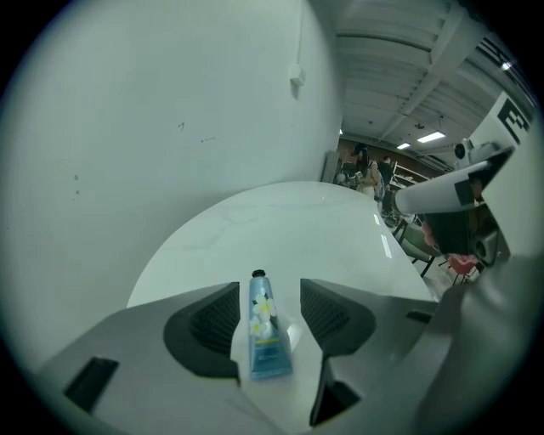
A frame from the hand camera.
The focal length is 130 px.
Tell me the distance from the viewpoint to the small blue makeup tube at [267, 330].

roughly 99 millimetres

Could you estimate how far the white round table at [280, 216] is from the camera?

roughly 336 millimetres

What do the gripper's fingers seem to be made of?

Black plastic or rubber

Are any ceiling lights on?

Yes, there are lit ceiling lights in the background.

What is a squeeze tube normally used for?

It is used to hold and dispense a cream or paste.

